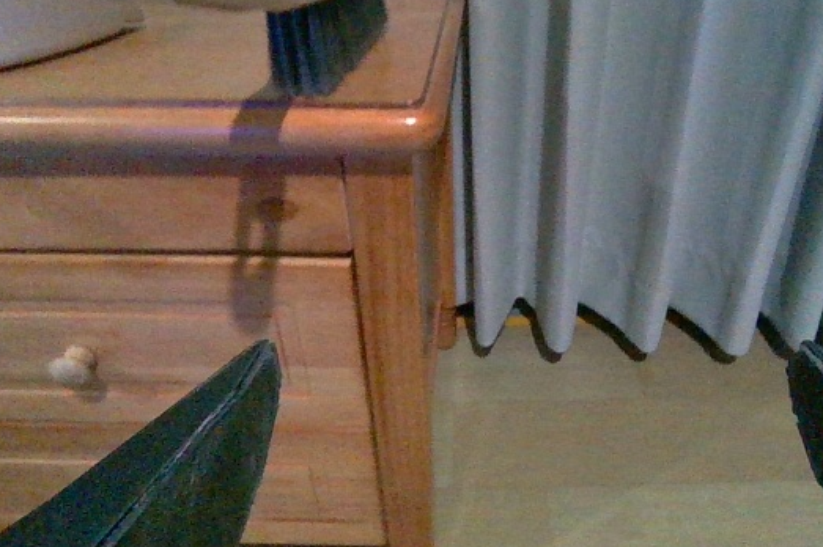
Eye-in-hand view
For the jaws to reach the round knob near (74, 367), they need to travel 27.9 centimeters to the left, 22.1 centimeters down and 23.5 centimeters forward.
